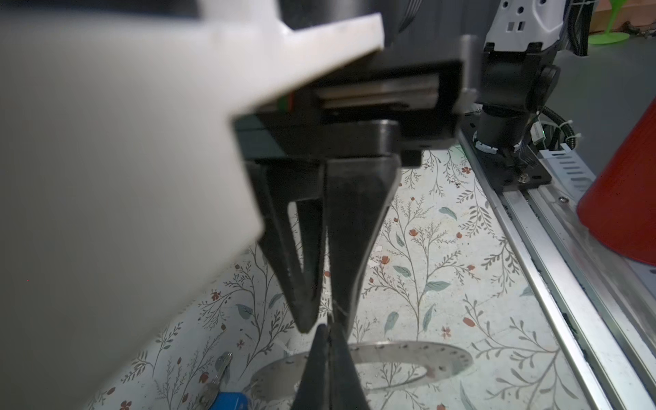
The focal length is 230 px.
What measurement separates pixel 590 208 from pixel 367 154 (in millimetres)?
351

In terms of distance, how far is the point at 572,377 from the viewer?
19.8cm

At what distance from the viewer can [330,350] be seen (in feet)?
0.256

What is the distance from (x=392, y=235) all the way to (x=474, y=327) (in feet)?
0.444

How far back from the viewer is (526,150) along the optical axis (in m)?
0.360

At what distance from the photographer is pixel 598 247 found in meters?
0.256

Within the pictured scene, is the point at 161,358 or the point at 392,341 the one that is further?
the point at 161,358

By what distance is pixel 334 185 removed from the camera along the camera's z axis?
0.071 m

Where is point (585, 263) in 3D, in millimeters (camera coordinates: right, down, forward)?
(280, 59, 250)

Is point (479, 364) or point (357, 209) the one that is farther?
point (479, 364)

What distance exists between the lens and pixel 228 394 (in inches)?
9.91

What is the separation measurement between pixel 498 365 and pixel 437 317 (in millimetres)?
59

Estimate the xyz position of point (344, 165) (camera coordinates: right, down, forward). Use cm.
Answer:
(0.5, -1.1, 6.9)

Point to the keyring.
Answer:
[443, 358]

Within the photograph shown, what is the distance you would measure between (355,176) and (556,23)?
0.345 metres

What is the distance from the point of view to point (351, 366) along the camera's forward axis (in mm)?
71

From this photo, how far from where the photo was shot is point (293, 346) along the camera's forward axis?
0.269 meters

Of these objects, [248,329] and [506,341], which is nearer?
[506,341]
